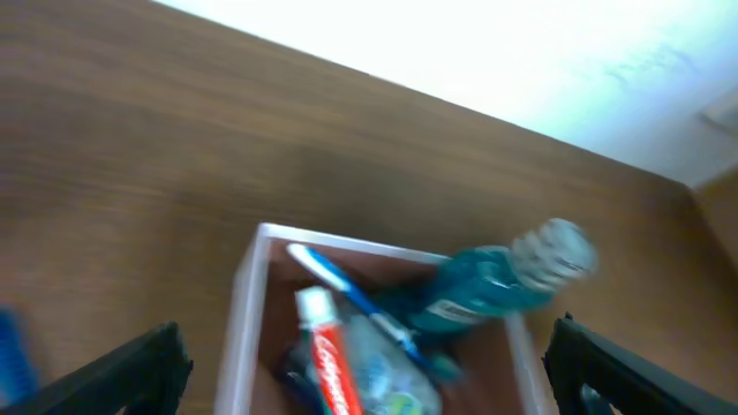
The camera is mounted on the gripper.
What depth would a depth sensor at the camera report for the toothpaste tube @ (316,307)?
A: 746mm
B: 211mm
C: 396mm
Answer: B: 211mm
Tell me which way, left or right, the TCP should go for the toothpaste tube.
A: right
B: left
Answer: B: left
Alignment to the container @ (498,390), two components please: lateral and vertical.
A: right: 95mm, then up: 169mm
B: right: 95mm, then down: 169mm
C: left: 95mm, then up: 169mm
D: left: 95mm, then down: 169mm
Answer: B: right: 95mm, then down: 169mm
gripper pushed 200mm where it points... still short of the container?
A: No
B: Yes
Answer: A: No
